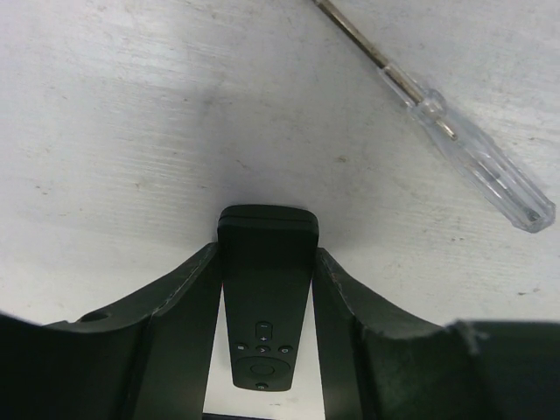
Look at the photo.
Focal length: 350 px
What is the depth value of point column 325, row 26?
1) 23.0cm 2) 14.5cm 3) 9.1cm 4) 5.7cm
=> 3
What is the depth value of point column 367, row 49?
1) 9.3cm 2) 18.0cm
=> 1
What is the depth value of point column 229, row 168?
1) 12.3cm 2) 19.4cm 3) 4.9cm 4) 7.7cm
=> 1
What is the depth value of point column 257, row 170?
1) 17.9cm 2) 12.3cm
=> 2
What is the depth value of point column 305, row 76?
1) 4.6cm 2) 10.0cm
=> 2
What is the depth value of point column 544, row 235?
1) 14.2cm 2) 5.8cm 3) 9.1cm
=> 1
